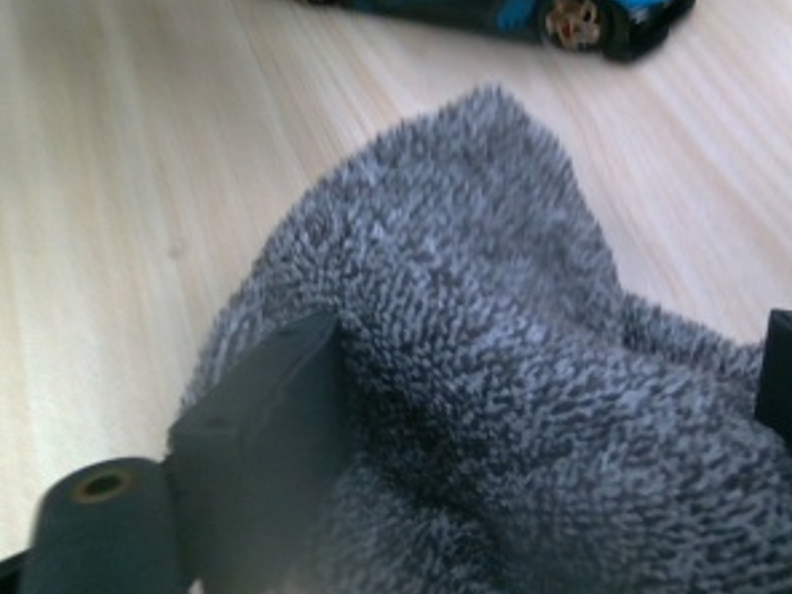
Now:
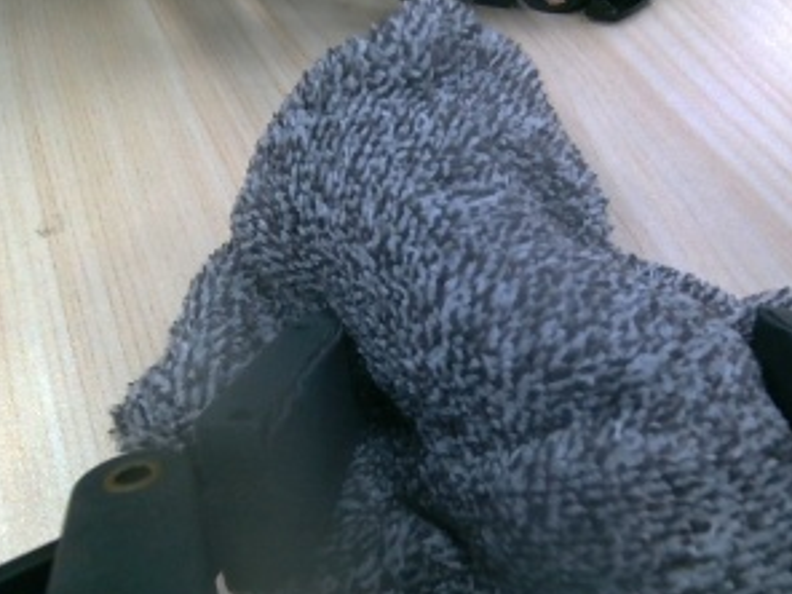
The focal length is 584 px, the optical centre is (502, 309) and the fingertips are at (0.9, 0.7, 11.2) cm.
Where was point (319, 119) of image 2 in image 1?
[389, 170]
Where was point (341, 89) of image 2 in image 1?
[409, 151]
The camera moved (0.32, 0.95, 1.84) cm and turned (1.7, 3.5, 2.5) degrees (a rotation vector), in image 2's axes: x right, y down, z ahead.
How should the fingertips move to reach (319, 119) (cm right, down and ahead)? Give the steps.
Match in image 1: (389, 170)
Lens distortion: small
Without the rotation = (389, 170) rotated by (-1.7, -3.5, -2.5) degrees = (347, 192)
Shift in y = 192 - 119 = 73 px
Pixels from centre = 192 - 309 = -117 px
Depth = (focal length * move down - pixels from centre * move ahead) / shift = (584 * 0.95 - (-117) * 1.84) / 73 = (554.8 - (-215.28)) / 73 = 770.08 / 73 = 10.5 cm
Right of the camera = (x - centre x) * depth / focal length = (319 - 502) * 10.5 / 584 = -3.3 cm
Down from the camera = (y - centre y) * depth / focal length = (119 - 309) * 10.5 / 584 = -3.4 cm
Offset = (right, down, depth) - fingertips = (-3.3, -3.4, 10.5) - (0.9, 0.7, 11.2) = (-4.2, -4.1, -0.7) cm
Would the fingertips close on that exact spot? no
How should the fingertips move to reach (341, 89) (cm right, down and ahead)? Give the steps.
Match in image 1: (409, 151)
Lens distortion: small
Without the rotation = (409, 151) rotated by (-1.7, -3.5, -2.5) degrees = (366, 173)
Shift in y = 173 - 89 = 84 px
Pixels from centre = 173 - 309 = -136 px
Depth = (focal length * move down - pixels from centre * move ahead) / shift = (584 * 0.95 - (-136) * 1.84) / 84 = (554.8 - (-250.24)) / 84 = 805.04 / 84 = 9.6 cm
Right of the camera = (x - centre x) * depth / focal length = (341 - 502) * 9.6 / 584 = -2.6 cm
Down from the camera = (y - centre y) * depth / focal length = (89 - 309) * 9.6 / 584 = -3.6 cm
Offset = (right, down, depth) - fingertips = (-2.6, -3.6, 9.6) - (0.9, 0.7, 11.2) = (-3.5, -4.3, -1.6) cm
Would the fingertips close on that exact spot? no
